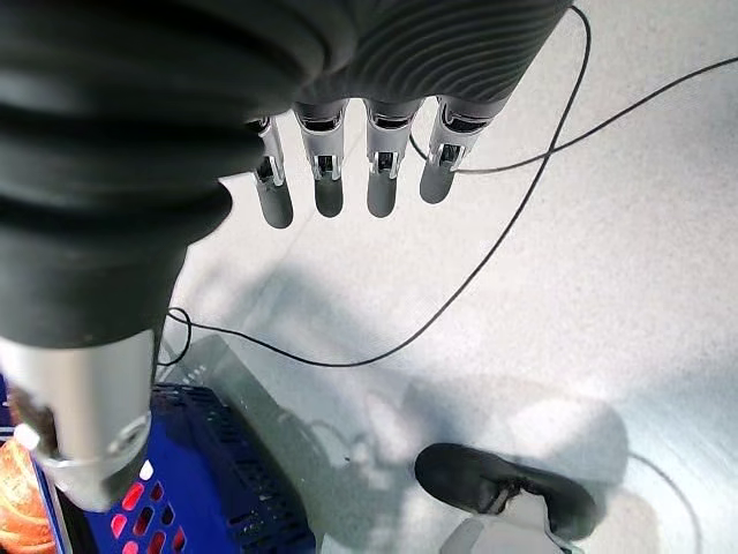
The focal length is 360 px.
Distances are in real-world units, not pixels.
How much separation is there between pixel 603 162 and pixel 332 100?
0.556 meters

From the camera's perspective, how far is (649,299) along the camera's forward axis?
0.454 metres

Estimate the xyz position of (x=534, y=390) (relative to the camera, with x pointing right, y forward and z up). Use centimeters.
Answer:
(23.7, 48.3, -12.2)

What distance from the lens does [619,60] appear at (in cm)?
54.2

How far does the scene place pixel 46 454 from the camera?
6.8 centimetres

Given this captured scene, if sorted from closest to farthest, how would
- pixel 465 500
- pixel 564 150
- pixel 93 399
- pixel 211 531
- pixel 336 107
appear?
pixel 93 399
pixel 336 107
pixel 211 531
pixel 465 500
pixel 564 150

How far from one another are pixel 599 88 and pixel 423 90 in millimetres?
622

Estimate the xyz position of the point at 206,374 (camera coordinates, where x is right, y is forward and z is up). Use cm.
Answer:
(-30.0, 74.8, -15.7)

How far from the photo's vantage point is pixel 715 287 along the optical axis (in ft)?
1.407

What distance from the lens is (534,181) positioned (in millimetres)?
551

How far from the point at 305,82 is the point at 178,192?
3.1 centimetres

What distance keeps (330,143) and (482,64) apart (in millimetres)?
70

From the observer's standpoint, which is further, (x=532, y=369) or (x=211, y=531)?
(x=532, y=369)

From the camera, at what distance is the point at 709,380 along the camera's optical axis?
1.347 ft

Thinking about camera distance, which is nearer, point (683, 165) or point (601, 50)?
point (683, 165)

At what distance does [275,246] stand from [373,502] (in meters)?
0.498

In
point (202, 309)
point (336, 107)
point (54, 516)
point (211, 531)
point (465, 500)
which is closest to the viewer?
point (336, 107)

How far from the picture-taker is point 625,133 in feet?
1.681

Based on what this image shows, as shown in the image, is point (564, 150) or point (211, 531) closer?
point (211, 531)

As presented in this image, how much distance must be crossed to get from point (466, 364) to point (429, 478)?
0.526ft

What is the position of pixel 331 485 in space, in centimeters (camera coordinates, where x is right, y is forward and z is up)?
(-3.5, 56.8, -28.9)

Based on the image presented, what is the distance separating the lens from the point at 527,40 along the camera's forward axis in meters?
0.082

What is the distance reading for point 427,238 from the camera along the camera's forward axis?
1.978 feet
